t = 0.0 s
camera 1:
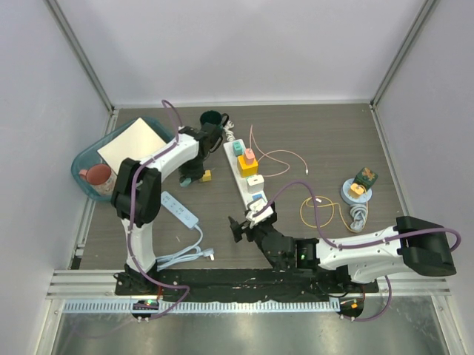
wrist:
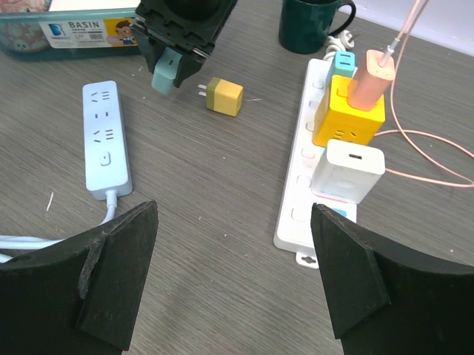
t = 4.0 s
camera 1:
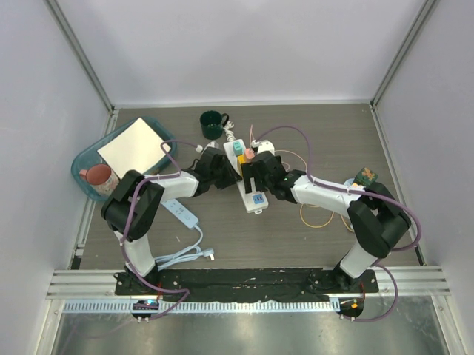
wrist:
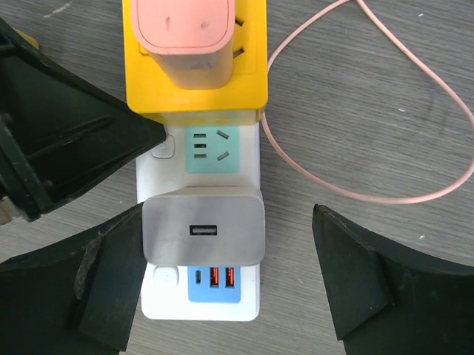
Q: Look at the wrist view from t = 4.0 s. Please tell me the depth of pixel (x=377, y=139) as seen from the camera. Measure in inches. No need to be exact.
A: 8
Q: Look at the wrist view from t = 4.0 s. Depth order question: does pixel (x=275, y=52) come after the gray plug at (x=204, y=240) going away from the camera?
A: yep
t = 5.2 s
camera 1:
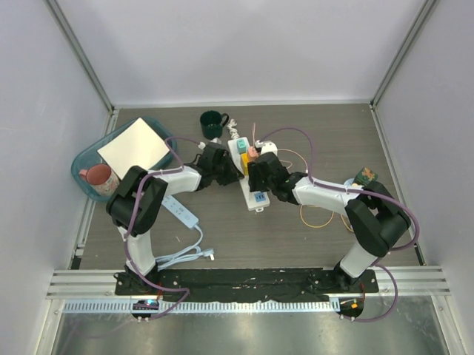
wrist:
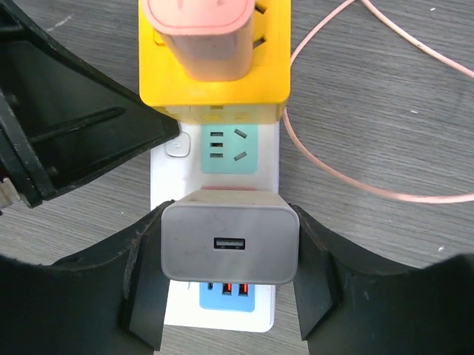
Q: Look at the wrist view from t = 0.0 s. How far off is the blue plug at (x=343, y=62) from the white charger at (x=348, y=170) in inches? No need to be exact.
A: 7
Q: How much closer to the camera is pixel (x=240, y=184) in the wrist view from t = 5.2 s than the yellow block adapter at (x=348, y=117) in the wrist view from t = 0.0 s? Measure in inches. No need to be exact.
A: 5
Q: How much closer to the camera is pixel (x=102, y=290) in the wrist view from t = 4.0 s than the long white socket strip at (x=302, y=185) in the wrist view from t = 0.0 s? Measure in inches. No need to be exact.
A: 9
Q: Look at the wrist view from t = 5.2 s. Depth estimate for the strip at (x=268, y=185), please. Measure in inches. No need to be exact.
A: 6
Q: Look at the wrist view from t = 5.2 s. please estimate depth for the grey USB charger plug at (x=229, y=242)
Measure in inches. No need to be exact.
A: 4
